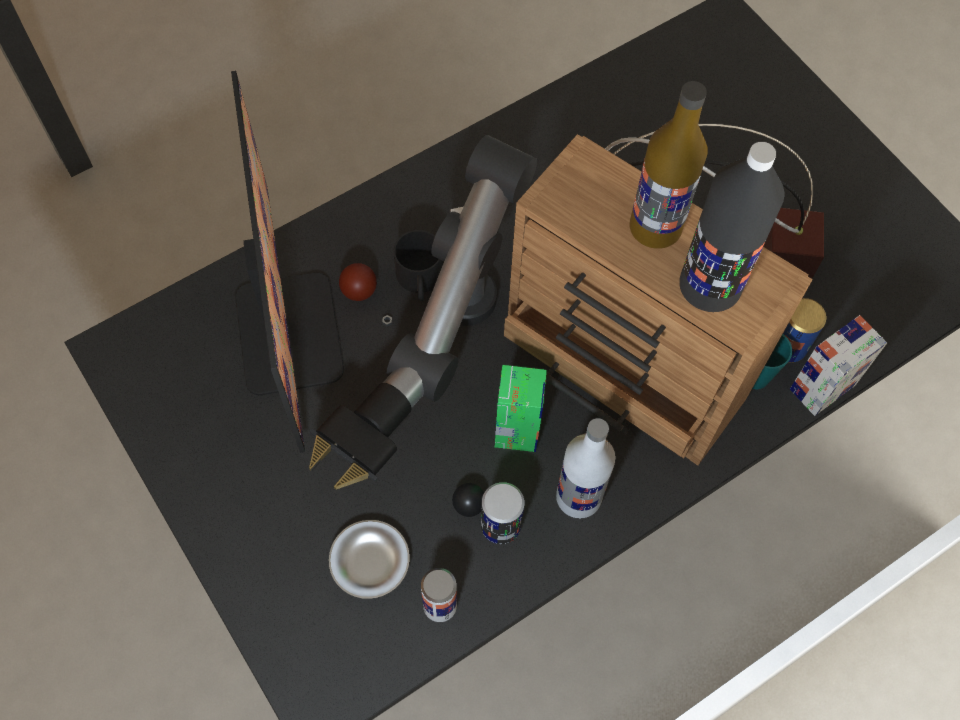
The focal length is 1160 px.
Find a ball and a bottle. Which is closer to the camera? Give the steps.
Ball: pixel (357, 282), depth ~ 202.1 cm
Bottle: pixel (670, 173), depth ~ 147.5 cm
Compare the depths: 147.5 < 202.1
Closer to the camera: bottle
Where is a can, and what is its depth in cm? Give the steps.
Position in the image: (804, 327)
Endpoints: (792, 349), (818, 303)
Apparent size = sqrt((818 - 792)**2 + (349 - 303)**2) = 53 px
Actual size ~ 8.9 cm
Depth = focal length * actual size / apparent size = 1160 * 8.9 / 53 = 194.8 cm
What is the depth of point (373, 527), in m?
1.878
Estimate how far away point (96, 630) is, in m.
2.661
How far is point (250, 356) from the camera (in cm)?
201.5
